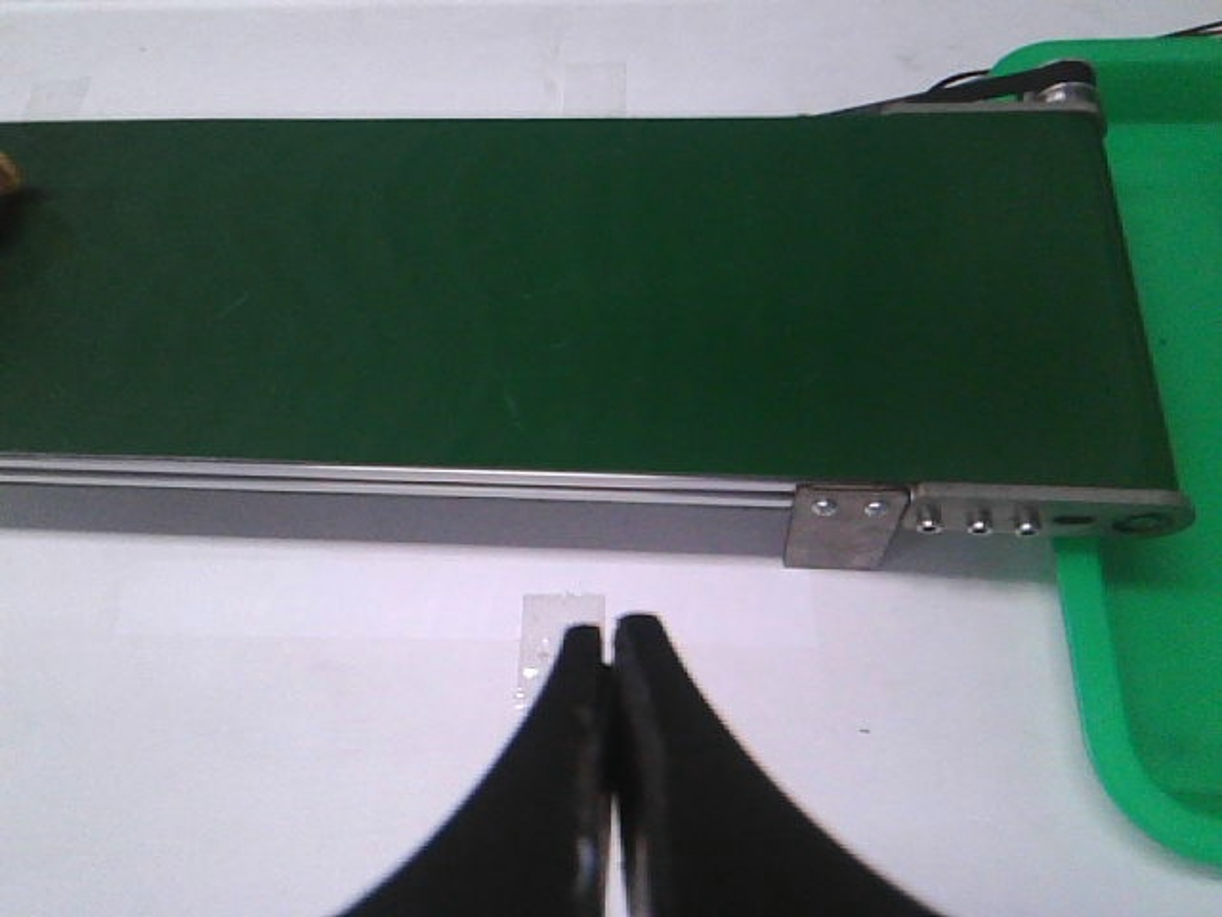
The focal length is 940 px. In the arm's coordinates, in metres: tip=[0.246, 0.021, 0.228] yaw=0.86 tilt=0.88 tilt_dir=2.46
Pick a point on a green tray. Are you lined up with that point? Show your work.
Green tray: pixel (1146, 652)
Where the gripper would land, going straight down: (655, 844)
Offset right in the picture ≈ 0.166 m
Offset up in the picture ≈ 0.063 m
Picture right, in the arm's axes = (cos(yaw), sin(yaw)) = (cos(0.86), sin(0.86)) = (0.652, 0.758)
Picture up, in the arm's axes = (-sin(yaw), cos(yaw)) = (-0.758, 0.652)
Move = offset right × picture right + offset up × picture up = 0.166 × (0.652, 0.758) + 0.063 × (-0.758, 0.652) = (0.060, 0.167) m
New position = tip + move = (0.246, 0.021) + (0.060, 0.167) = (0.306, 0.188) m
Distance to move = √(0.060² + 0.167²) = 0.177 m
Lined up (within 0.02 m)? 0.177 ≥ 0.02, so no
